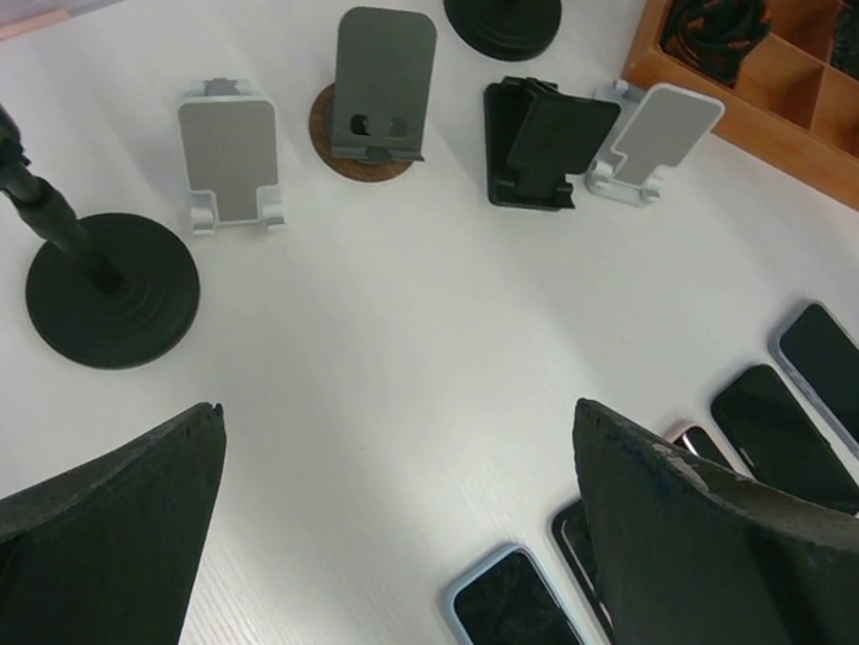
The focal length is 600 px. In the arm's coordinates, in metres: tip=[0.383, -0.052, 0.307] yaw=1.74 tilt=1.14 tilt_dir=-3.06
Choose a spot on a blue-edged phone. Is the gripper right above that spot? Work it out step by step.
Blue-edged phone: at (503, 612)
Where the gripper would land: (323, 462)
Offset right in the image ~ 0.129 m
Offset up in the image ~ -0.104 m
Image right, in the arm's axes = (cos(yaw), sin(yaw)) = (cos(1.74), sin(1.74)) = (-0.168, 0.986)
Image up, in the arm's axes = (-sin(yaw), cos(yaw)) = (-0.986, -0.168)
Move = offset right * image right + offset up * image up = 0.129 * (-0.168, 0.986) + (-0.104) * (-0.986, -0.168) = (0.081, 0.145) m
Goal = tip + move = (0.383, -0.052) + (0.081, 0.145) = (0.464, 0.093) m
Distance to move = sqrt(0.081**2 + 0.145**2) = 0.166 m
Lined up (within 0.02 m)? 0.166 >= 0.02, so no
